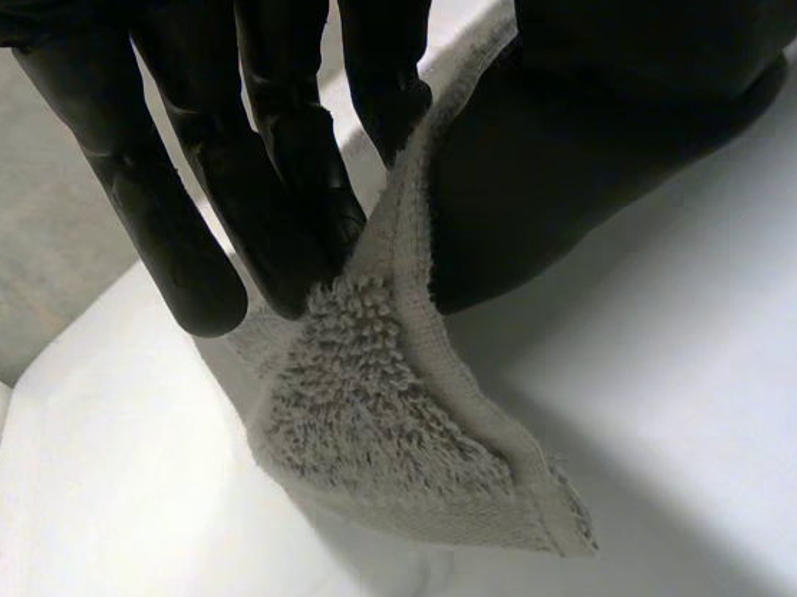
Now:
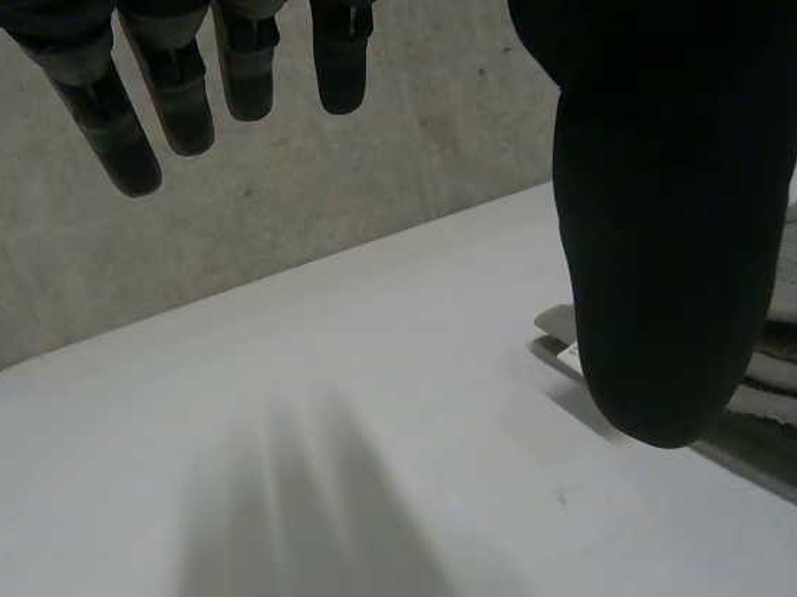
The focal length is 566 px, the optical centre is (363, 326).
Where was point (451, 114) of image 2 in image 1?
out of view
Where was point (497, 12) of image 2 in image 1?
out of view
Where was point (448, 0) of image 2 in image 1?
out of view
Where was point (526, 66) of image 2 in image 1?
out of view
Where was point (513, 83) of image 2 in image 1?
out of view
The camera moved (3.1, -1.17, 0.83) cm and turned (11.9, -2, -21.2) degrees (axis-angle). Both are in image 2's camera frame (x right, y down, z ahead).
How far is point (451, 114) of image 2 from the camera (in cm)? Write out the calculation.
Same point in image 1: out of view, so can't triangulate
Depth ≈ 67.7 cm
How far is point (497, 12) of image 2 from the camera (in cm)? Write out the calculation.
Same point in image 1: out of view, so can't triangulate
Depth ≈ 65.4 cm
